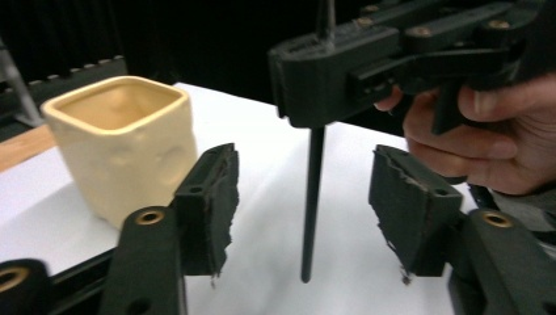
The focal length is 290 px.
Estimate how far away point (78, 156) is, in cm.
20.5
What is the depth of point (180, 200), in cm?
7.4
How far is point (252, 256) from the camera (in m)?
0.241
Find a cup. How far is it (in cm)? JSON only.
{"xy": [127, 113], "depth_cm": 26.7}
